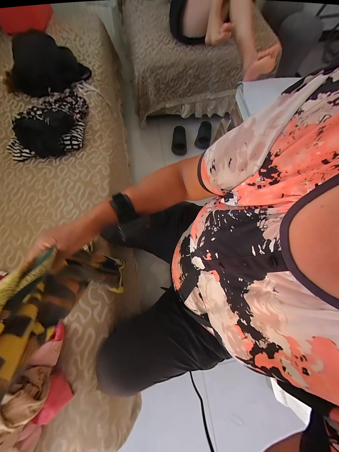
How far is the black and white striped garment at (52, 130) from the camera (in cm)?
57.5
